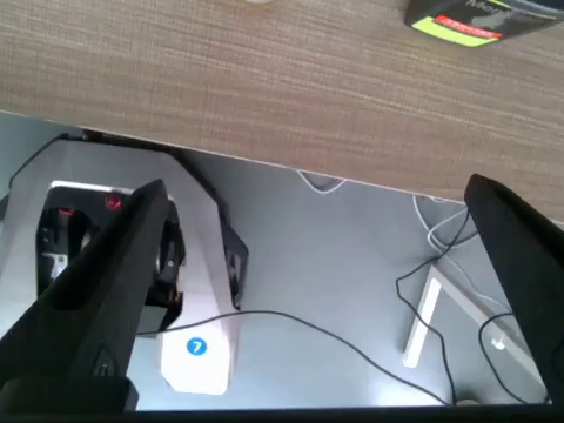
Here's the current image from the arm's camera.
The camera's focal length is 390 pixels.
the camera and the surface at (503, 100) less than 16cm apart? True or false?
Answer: false
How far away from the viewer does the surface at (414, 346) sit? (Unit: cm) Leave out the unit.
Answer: 114.4
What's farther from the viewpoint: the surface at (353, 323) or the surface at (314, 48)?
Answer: surface at (353, 323)
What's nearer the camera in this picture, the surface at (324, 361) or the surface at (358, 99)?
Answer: surface at (358, 99)
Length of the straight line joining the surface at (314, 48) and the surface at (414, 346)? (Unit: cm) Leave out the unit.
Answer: 108.0
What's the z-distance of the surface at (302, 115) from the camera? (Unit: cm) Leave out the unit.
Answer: 28.1
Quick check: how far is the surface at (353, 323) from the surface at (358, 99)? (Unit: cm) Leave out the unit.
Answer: 95.8
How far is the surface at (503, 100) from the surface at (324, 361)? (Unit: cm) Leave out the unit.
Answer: 104.0
